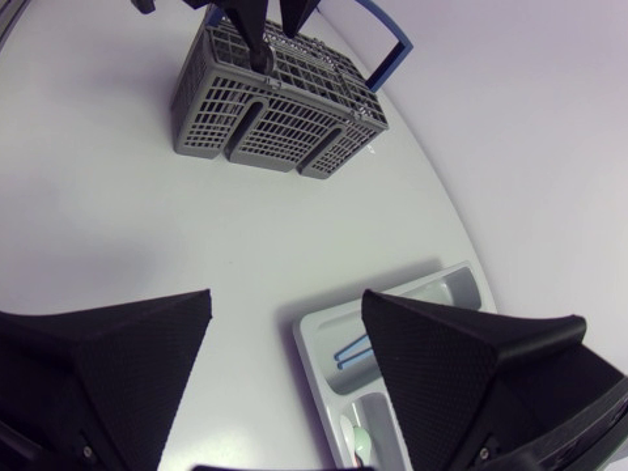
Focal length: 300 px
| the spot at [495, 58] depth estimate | 0.531 metres. |
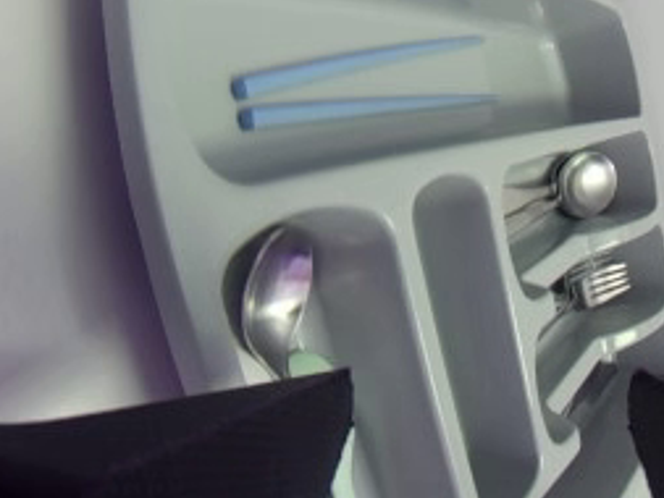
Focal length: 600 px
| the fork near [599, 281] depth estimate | 0.369 metres. |
